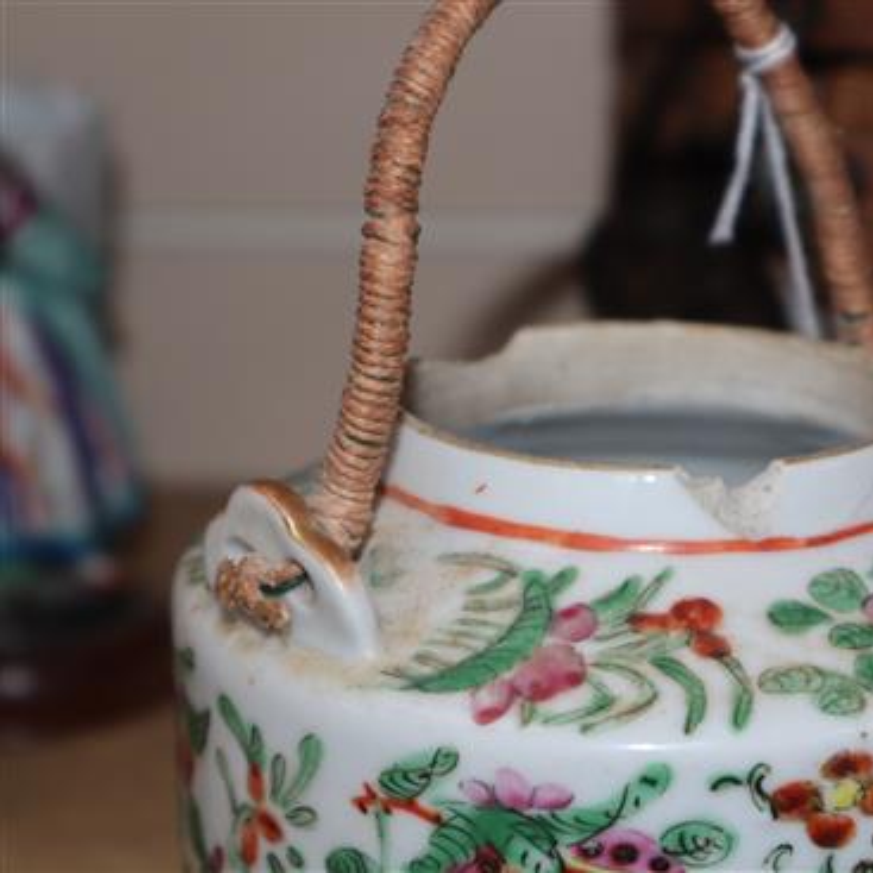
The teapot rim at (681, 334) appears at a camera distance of 37cm.
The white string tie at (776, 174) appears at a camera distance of 38cm.
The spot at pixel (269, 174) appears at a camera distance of 50cm.
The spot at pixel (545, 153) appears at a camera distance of 48cm.
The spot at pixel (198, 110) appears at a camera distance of 50cm.
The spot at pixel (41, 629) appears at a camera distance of 47cm.
